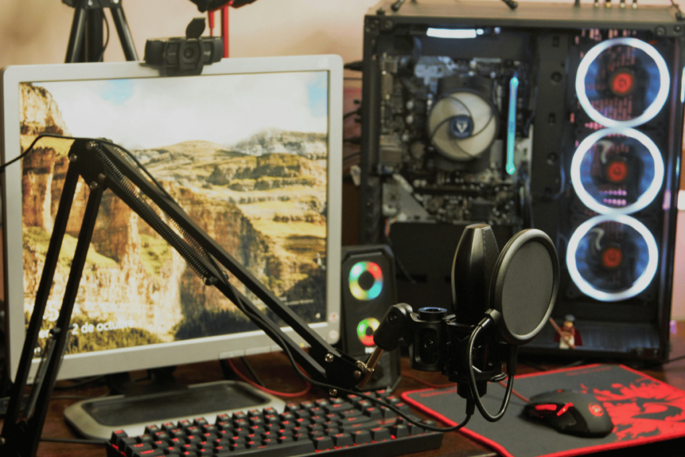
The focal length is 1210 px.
What's the camera's distance to the desktop microphone at (x=498, y=302)?
Roughly 1.0 m.
Distance of the computer mouse at (x=570, y=413) from the lens?
Looks like 1.3 m.
how far away is the white illuminated fan ring at (x=637, y=283) from the camera in this shot
It's 1.6 m away.
Distance, the white illuminated fan ring at (x=637, y=283) to the monitor stand at (x=165, y=407)?
Roughly 0.6 m.
